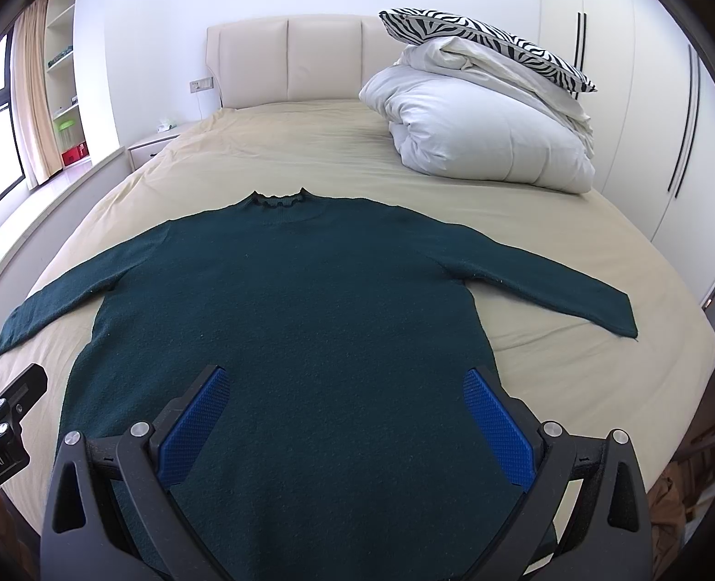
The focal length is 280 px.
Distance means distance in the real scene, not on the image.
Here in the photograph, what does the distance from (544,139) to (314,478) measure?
0.86 meters

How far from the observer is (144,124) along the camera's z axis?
1290 mm

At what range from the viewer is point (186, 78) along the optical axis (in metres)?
1.29

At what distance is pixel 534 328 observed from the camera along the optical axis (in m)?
0.35

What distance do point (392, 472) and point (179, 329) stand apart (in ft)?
0.93

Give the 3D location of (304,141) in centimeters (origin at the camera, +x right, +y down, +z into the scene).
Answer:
(-17.8, -50.9, 86.4)

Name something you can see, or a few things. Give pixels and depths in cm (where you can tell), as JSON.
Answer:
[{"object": "zebra-print pillow", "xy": [483, 39]}, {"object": "folded white duvet", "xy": [483, 131], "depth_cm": 56.0}]

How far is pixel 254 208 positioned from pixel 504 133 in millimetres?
610

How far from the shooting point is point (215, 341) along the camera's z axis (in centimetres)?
29.0

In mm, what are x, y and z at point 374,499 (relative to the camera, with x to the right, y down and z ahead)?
(16, 170, 187)

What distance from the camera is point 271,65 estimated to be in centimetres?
126.6

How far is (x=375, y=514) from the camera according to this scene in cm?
17.7

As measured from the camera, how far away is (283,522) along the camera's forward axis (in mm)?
165

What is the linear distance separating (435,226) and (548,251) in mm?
262

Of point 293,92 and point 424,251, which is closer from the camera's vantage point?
point 424,251

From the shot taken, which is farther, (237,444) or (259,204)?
(259,204)

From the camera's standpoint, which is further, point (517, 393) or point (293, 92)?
point (293, 92)

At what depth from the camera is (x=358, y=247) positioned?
0.43 m
